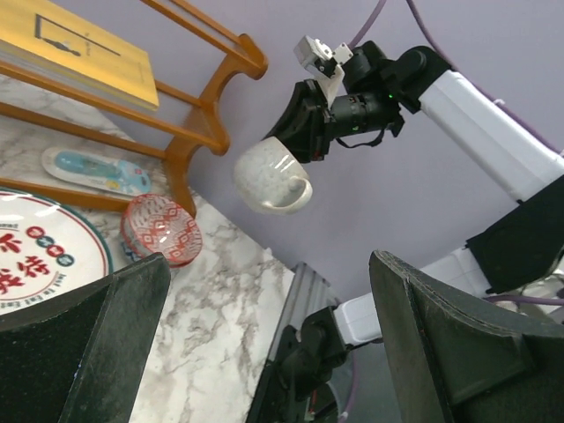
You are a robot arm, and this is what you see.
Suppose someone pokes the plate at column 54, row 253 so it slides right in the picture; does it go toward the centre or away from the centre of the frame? Toward the centre
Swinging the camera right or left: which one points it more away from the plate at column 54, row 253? Right
